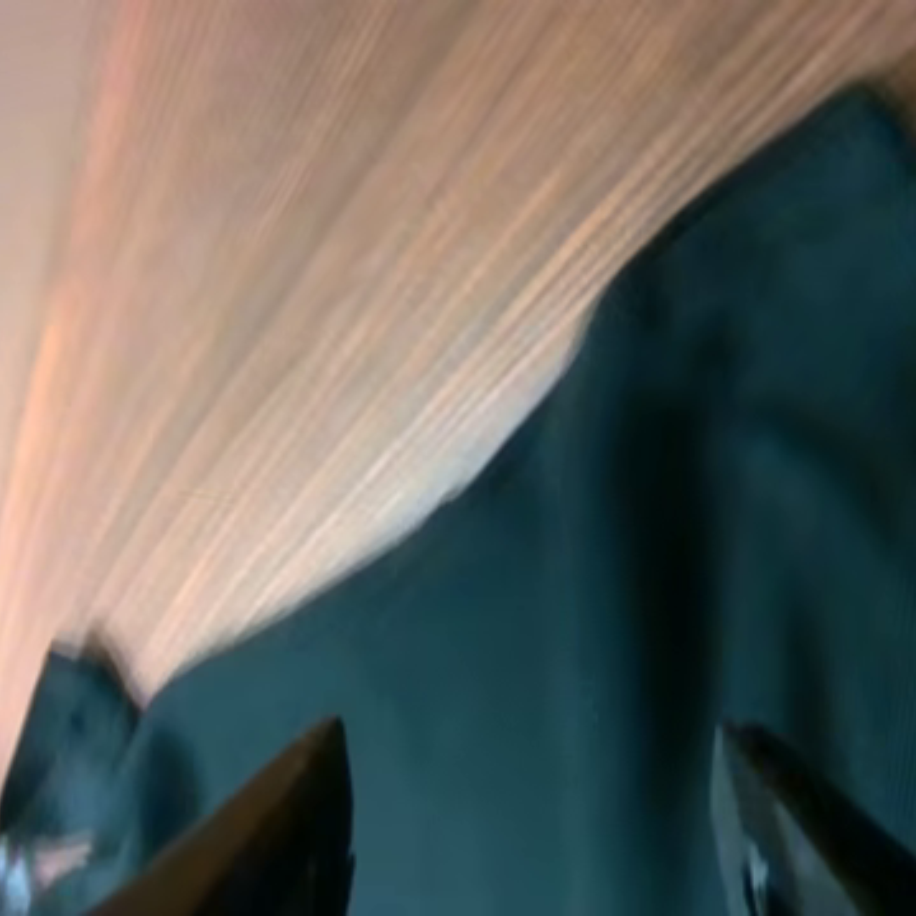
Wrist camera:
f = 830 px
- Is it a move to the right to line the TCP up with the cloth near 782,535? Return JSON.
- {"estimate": true}
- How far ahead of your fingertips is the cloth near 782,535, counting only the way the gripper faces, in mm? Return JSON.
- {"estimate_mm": 41}
